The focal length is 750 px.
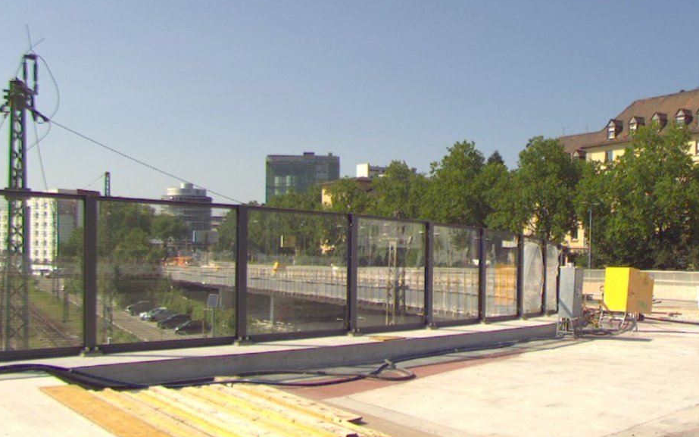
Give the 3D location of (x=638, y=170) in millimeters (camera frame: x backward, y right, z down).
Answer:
(-73583, 28933, -4614)

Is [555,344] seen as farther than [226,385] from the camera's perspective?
Yes

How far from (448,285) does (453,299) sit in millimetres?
903

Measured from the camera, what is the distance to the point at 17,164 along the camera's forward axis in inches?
769

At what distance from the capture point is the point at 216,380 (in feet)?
28.4

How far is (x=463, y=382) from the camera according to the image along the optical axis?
359 inches

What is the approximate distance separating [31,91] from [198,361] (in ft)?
40.3

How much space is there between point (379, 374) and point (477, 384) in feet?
4.08

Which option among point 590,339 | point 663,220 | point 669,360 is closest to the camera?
point 669,360

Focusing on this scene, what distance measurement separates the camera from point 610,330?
1620 cm

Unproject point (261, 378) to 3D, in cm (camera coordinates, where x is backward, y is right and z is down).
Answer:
(-912, -105, 187)

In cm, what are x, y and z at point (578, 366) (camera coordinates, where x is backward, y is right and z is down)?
(-1079, 340, 209)

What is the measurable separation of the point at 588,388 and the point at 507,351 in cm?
315

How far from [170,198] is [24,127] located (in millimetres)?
11397

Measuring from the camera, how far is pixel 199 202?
32.6 ft

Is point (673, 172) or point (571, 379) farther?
point (673, 172)

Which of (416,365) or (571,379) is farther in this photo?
(416,365)

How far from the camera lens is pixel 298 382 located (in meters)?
8.70

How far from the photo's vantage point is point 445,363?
10.7 m

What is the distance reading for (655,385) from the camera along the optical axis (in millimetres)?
9238

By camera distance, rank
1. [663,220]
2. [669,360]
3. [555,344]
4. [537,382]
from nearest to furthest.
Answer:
[537,382], [669,360], [555,344], [663,220]

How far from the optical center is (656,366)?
11.1m

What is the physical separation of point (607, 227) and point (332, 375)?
7060cm
